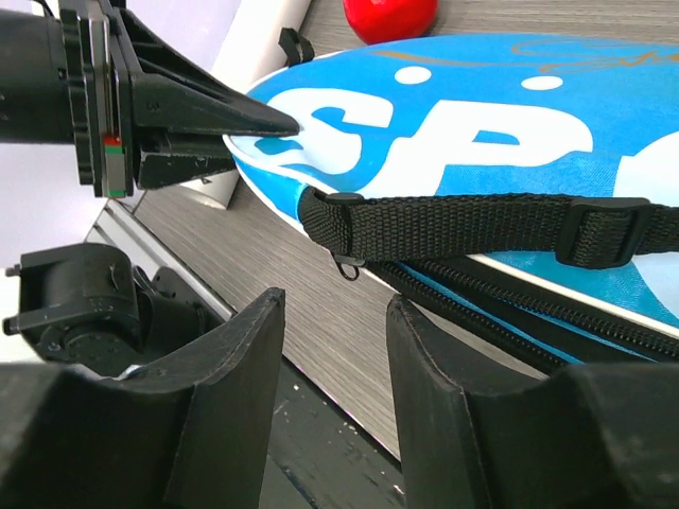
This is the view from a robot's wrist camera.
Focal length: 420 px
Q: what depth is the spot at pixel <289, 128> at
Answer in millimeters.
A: 209 mm
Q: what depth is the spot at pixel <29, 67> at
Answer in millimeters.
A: 163 mm
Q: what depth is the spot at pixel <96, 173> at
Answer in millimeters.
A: 185 mm
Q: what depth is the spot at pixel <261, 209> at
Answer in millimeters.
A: 411 mm
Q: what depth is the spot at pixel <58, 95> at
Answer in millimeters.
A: 171 mm
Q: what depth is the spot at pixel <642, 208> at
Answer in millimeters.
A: 105 mm
